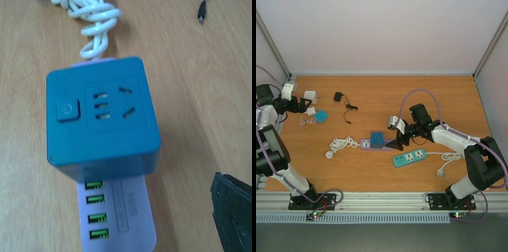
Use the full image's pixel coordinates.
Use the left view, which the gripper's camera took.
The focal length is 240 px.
Within 0.04 m, is the end effector aimed at the purple socket strip located at (122,218)? True or false?
false
Lining up with the blue cube adapter located at (100,116) — what's the left/right and up/down move for the gripper, in metres? Reply in plain English.
For the TCP to aim directly at the blue cube adapter located at (100,116), the required in-plane correction is 0.000 m right and 0.007 m up.
How much approach distance remains between the fingertips and the purple socket strip located at (122,218), in metres? Reply in plain English.
Along the tool axis, the purple socket strip located at (122,218) sits beyond the tool tip by 0.039 m.
